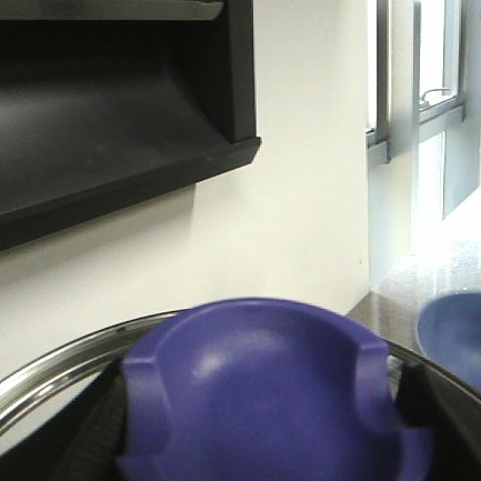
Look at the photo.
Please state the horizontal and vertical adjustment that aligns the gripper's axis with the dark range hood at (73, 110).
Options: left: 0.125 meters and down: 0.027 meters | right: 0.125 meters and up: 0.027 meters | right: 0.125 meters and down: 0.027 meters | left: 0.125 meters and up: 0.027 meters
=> left: 0.125 meters and up: 0.027 meters
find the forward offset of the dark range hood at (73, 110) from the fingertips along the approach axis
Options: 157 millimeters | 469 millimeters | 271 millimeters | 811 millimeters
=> 271 millimeters
